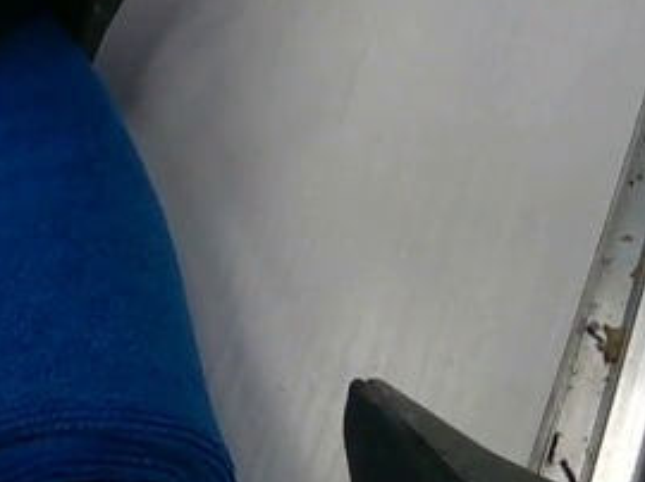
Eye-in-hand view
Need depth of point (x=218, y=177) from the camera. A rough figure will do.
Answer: 9 in
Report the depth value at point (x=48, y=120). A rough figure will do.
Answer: 7 in
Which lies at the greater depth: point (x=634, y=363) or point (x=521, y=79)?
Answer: Point (x=521, y=79)
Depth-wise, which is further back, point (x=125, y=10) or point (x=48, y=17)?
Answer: Point (x=125, y=10)
